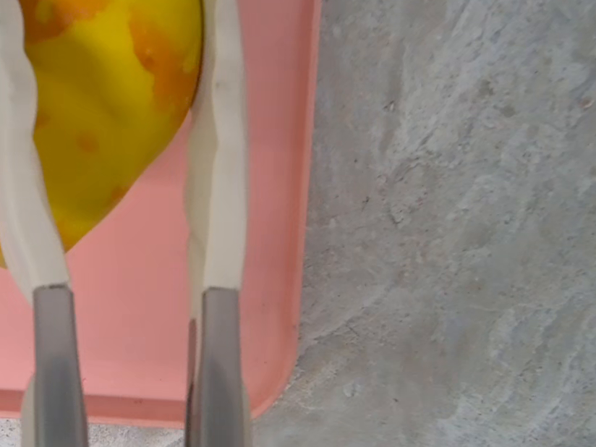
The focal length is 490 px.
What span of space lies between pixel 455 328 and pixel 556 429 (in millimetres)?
62

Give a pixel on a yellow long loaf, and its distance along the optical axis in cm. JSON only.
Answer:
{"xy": [105, 40], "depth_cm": 10.4}

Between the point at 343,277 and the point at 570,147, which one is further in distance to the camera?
the point at 570,147

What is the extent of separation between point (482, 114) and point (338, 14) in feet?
0.244

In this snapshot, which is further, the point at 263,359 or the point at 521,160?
the point at 521,160

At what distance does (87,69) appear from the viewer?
0.103 m

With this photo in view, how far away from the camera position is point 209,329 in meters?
0.075

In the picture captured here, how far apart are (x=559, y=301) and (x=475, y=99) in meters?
0.091

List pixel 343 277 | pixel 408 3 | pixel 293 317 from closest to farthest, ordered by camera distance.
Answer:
pixel 293 317
pixel 343 277
pixel 408 3

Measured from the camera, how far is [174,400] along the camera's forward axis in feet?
0.645

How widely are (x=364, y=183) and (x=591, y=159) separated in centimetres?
9.9

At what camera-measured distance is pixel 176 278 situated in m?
0.204

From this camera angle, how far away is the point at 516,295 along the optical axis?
252 millimetres

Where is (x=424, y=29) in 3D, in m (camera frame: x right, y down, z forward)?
(0.048, -0.074, 0.254)

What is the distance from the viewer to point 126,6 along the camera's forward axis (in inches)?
4.16

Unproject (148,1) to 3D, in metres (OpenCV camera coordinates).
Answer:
(-0.032, -0.044, 0.108)

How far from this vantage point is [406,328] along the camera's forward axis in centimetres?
23.6

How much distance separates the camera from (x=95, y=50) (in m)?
0.103
